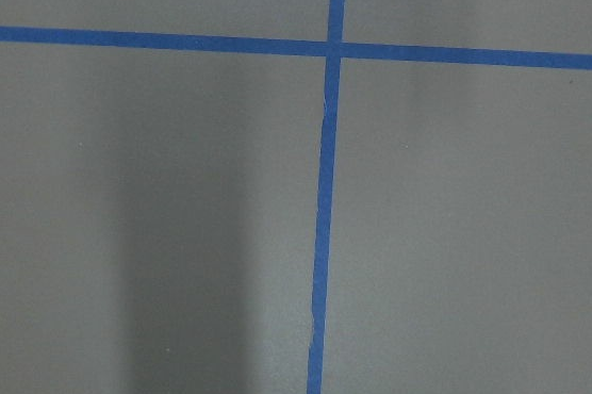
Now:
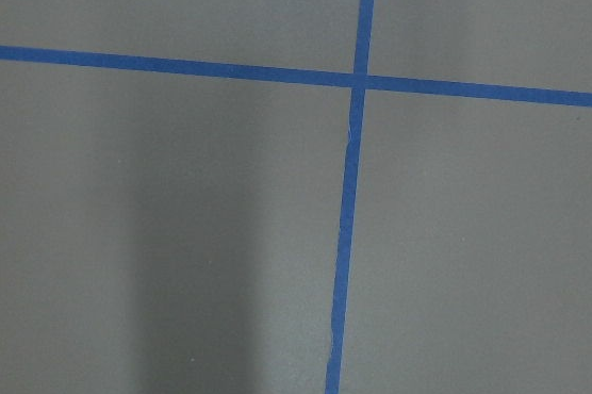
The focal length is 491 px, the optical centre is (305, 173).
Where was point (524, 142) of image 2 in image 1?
[512, 109]
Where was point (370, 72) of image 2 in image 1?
[344, 40]
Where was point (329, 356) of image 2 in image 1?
[311, 341]
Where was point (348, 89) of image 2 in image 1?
[323, 59]
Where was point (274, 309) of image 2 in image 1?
[251, 294]
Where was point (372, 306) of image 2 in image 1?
[354, 288]
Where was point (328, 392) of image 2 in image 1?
[311, 379]
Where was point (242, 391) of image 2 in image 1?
[221, 380]
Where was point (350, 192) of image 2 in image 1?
[328, 169]
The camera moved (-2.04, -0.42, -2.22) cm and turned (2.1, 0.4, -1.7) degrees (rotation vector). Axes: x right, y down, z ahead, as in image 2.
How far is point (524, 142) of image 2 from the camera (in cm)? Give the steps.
Same point in image 1: (512, 109)
Lens distortion: small
With the camera's turn undone = (512, 109) rotated by (-2.1, -0.4, 1.7) degrees = (509, 133)
Shift in x = 509 - 524 = -15 px
Pixels from centre = 509 - 305 = 204 px
Depth = (focal length × move right - pixels from centre × move ahead) / shift = (491 × (-2.04) - 204 × (-2.22)) / (-15) = (-1001.64 - (-452.88)) / (-15) = -548.76 / (-15) = 36.6 cm
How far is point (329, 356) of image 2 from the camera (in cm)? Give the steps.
Same point in image 1: (311, 341)
Lens distortion: small
With the camera's turn undone = (311, 341) rotated by (-2.1, -0.4, 1.7) degrees = (302, 361)
Shift in x = 302 - 329 = -27 px
Pixels from centre = 302 - 305 = -3 px
Depth = (focal length × move right - pixels from centre × move ahead) / shift = (491 × (-2.04) - (-3) × (-2.22)) / (-27) = (-1001.64 - 6.66) / (-27) = -1008.3 / (-27) = 37.3 cm
